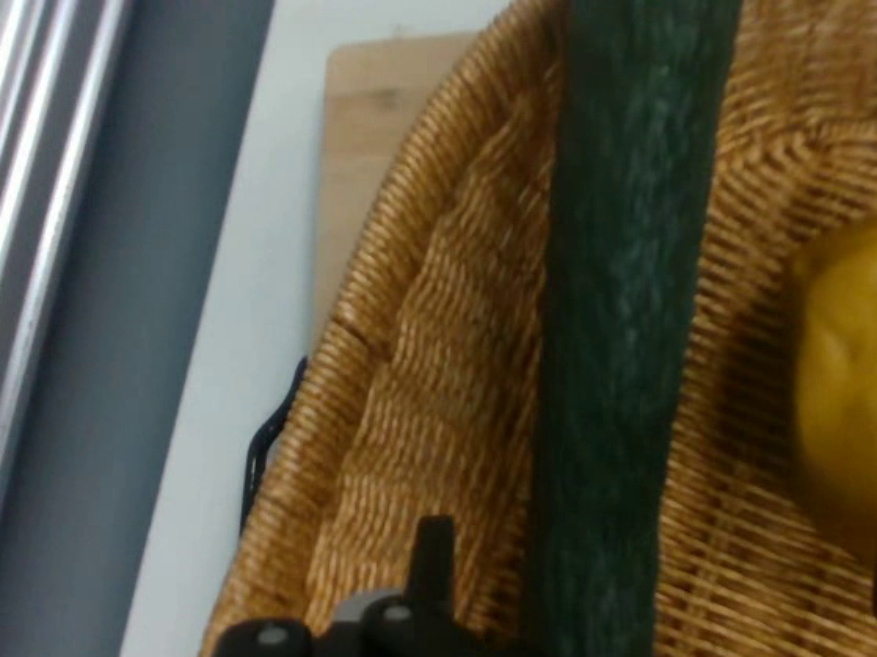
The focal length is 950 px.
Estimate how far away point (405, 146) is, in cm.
24.0
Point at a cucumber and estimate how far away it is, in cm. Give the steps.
Pixel: (628, 312)
Edge pixels: (544, 327), (684, 345)
Apparent span = sqrt((684 - 544)^2 + (345 - 327)^2) = 141 px
Physical span: about 3.3 cm
Distance from the camera = focal length * physical span / apparent span = 950 * 3.3 / 141 = 22.2 cm
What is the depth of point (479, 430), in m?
0.273
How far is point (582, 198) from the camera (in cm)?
21.1
